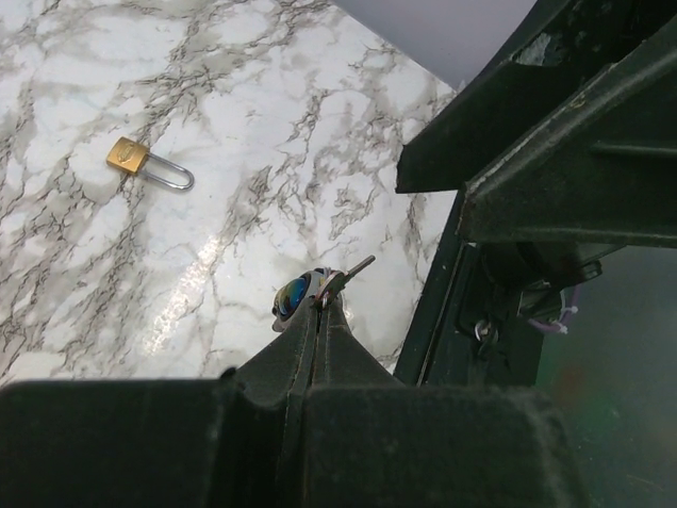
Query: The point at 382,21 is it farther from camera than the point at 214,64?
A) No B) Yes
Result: B) Yes
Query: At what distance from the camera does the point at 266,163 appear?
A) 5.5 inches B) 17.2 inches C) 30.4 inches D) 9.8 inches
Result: B) 17.2 inches
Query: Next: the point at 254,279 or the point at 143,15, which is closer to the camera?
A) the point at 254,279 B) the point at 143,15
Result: A) the point at 254,279
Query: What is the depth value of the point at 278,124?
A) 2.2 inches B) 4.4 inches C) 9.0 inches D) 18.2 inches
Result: D) 18.2 inches
